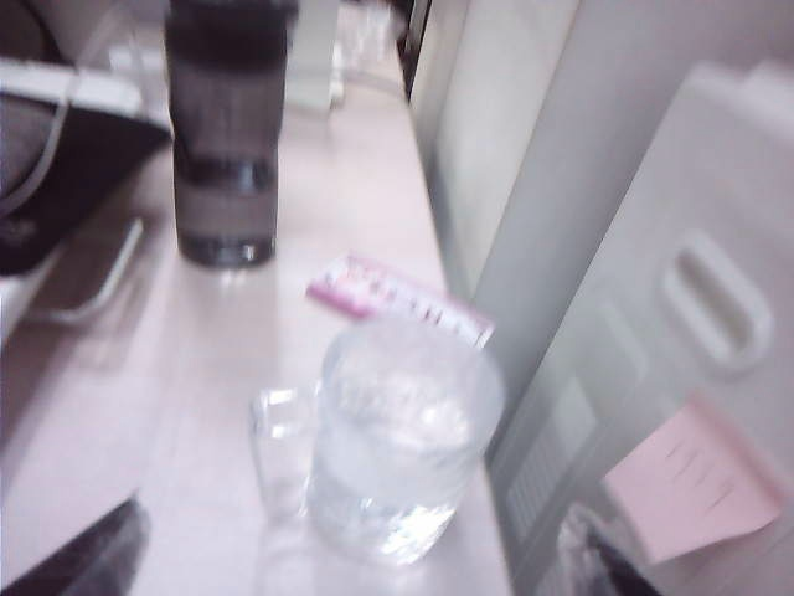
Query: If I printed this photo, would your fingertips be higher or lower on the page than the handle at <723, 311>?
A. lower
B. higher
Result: A.
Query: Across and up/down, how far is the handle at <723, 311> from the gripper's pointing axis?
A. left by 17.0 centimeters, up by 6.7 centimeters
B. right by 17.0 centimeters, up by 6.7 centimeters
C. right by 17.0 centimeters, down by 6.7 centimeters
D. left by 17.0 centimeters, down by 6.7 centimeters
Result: C.
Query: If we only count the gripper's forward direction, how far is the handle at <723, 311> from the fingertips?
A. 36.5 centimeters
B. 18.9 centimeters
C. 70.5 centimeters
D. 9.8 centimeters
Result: B.
